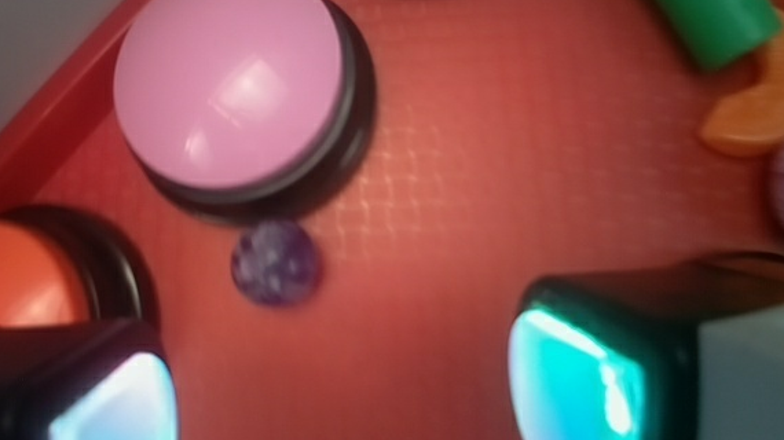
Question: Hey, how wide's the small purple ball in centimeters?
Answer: 2.6 centimetres

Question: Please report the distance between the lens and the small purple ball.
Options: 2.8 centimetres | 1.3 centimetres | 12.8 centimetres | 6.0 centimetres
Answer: 12.8 centimetres

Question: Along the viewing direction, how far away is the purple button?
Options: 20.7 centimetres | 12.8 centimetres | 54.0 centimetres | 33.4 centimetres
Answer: 12.8 centimetres

